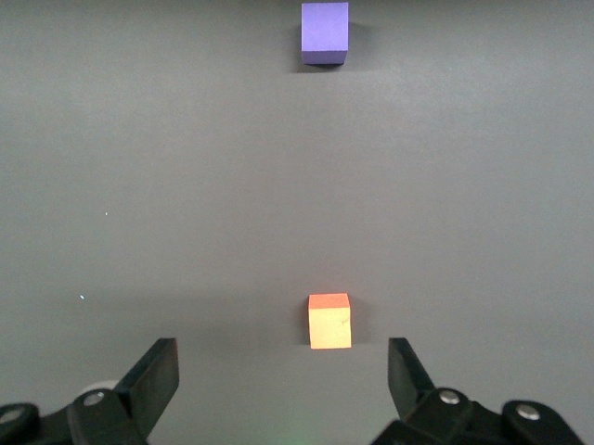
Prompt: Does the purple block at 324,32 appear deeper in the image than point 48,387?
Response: no

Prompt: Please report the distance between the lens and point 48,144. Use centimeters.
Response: 56.8 cm

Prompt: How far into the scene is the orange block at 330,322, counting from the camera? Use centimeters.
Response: 53.4 cm

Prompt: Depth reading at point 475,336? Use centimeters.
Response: 58.2 cm

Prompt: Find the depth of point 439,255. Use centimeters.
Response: 56.6 cm

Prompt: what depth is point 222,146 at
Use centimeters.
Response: 55.6 cm

